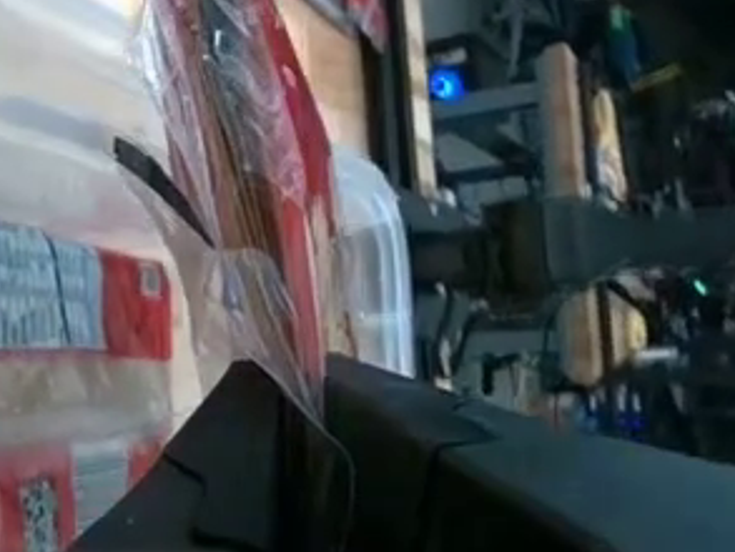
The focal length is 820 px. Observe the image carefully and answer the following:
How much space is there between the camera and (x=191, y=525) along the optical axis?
0.198 feet

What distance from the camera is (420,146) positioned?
31.20 inches

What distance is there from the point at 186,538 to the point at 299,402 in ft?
0.10

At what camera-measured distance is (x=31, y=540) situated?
0.26 metres

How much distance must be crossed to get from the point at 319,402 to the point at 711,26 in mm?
319

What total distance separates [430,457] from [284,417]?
21 millimetres

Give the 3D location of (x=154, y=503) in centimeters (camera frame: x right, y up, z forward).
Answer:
(-1.7, -1.8, 6.4)

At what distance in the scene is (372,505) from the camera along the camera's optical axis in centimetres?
6.5

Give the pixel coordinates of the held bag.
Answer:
[216, 71]

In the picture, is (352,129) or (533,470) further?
(352,129)

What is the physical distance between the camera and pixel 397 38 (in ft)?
2.60

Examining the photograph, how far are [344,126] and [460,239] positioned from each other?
137 millimetres

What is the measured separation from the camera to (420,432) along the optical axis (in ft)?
0.23

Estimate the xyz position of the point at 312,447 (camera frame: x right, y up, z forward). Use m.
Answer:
(-0.006, -0.018, 0.087)

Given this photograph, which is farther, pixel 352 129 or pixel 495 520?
pixel 352 129

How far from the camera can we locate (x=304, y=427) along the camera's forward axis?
0.286ft

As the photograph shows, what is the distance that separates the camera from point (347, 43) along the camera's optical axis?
0.73 meters
